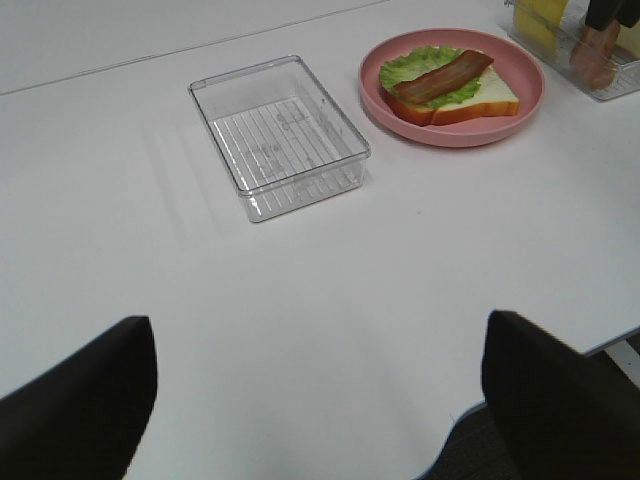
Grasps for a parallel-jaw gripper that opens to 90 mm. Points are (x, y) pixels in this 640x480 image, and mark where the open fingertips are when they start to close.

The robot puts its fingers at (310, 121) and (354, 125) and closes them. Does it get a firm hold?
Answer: Yes

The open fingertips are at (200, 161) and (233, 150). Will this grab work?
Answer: Yes

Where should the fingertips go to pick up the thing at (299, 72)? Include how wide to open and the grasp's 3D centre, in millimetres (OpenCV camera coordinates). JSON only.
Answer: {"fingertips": [[315, 136], [357, 124]], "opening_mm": 49, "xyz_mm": [20, -95, 530]}

